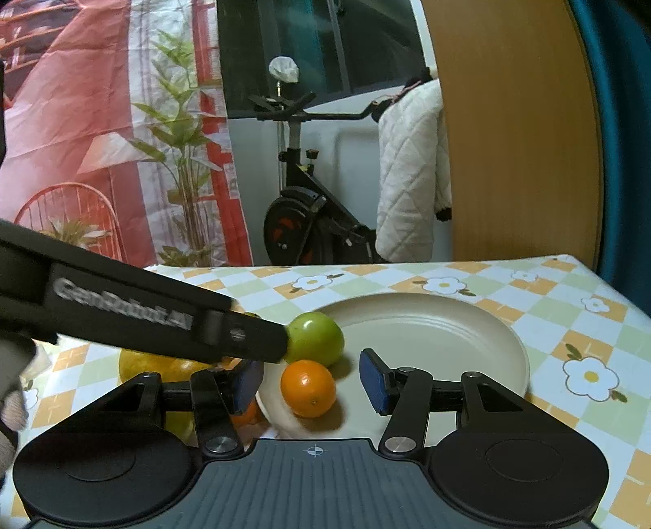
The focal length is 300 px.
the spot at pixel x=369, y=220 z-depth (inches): 55.1
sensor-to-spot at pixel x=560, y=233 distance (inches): 15.8
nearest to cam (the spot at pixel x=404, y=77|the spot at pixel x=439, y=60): spot at pixel x=439, y=60
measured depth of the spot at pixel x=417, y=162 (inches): 26.4
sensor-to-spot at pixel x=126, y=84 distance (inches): 28.7
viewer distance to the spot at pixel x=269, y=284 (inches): 17.4
